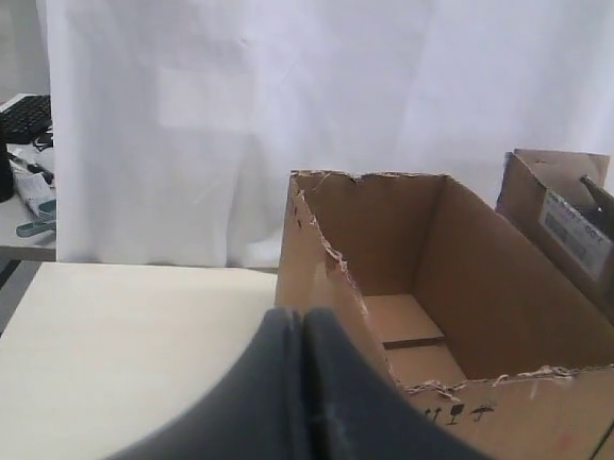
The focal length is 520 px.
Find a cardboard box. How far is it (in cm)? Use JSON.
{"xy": [458, 310], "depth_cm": 62.5}
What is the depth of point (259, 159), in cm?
67.5
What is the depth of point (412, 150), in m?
0.683
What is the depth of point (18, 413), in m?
0.526
